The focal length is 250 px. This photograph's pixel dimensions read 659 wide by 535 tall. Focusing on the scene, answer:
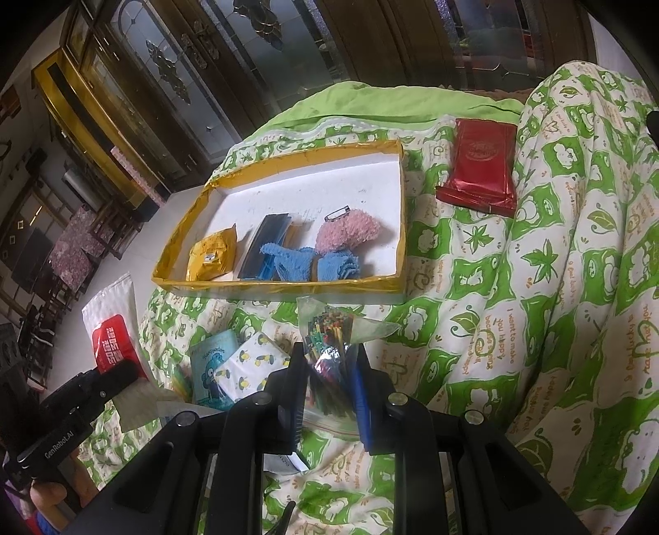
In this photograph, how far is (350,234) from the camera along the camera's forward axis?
0.674 feet

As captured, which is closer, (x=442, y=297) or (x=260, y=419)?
(x=260, y=419)

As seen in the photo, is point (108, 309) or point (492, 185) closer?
point (108, 309)

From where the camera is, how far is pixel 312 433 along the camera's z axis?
15.8cm

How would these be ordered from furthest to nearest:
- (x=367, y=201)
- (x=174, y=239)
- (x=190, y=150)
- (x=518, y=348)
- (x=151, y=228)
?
1. (x=151, y=228)
2. (x=190, y=150)
3. (x=174, y=239)
4. (x=367, y=201)
5. (x=518, y=348)

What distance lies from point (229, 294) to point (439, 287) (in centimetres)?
18.5

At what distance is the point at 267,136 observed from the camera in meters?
0.371

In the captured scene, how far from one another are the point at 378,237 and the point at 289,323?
0.111 meters

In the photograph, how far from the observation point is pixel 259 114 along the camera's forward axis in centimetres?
110.8

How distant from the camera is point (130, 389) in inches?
5.50

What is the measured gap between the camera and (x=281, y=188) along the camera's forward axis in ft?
1.058

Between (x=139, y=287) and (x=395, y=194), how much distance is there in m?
1.842

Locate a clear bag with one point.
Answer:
(330, 342)

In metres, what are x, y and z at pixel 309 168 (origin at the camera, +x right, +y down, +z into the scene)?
(-0.020, -0.151, 0.307)

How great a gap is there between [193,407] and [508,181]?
332mm

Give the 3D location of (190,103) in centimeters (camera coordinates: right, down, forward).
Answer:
(-86.9, -115.8, 113.8)

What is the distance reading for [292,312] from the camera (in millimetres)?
219

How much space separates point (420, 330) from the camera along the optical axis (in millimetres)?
169
